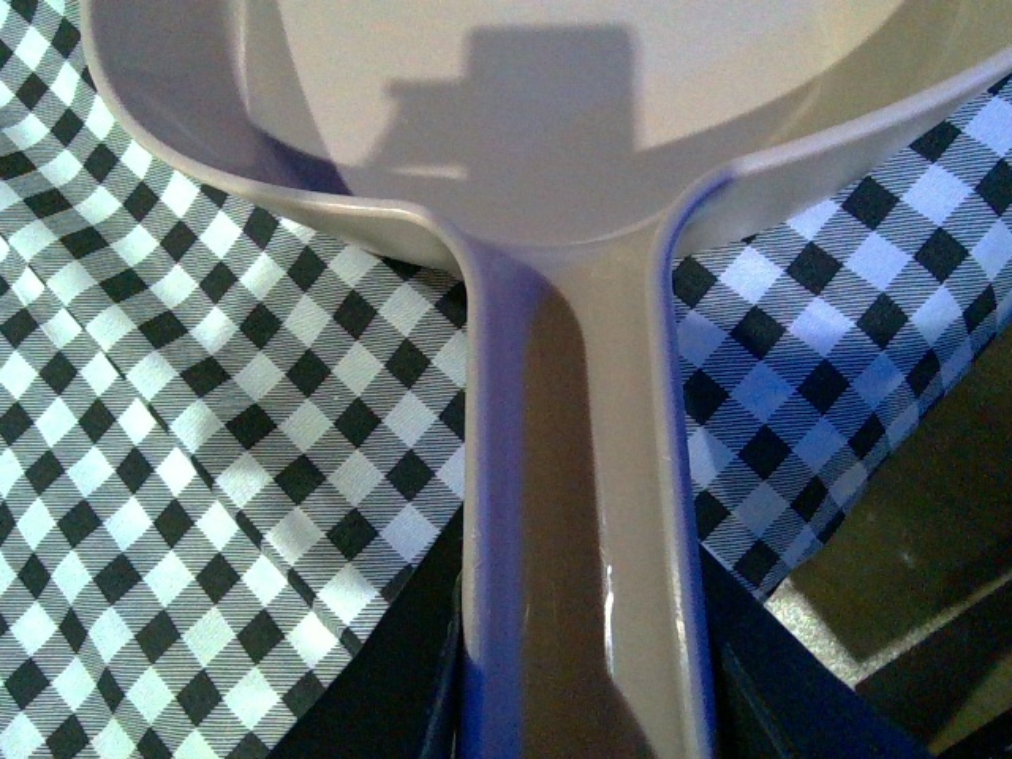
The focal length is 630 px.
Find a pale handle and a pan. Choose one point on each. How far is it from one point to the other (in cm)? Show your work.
Pale handle: pixel (585, 641), depth ≈ 8.3 cm
Pan: pixel (543, 151), depth ≈ 16.0 cm
Offset in the image plane ≈ 9.4 cm
Depth offset = 16.0 - 8.3 = 7.7 cm
Straight-line distance = √(offset in the image plane² + depth offset²) = √(9.4² + 7.7²) = 12.2 cm
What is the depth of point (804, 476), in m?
0.153
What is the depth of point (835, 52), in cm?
14.8
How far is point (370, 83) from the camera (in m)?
0.173
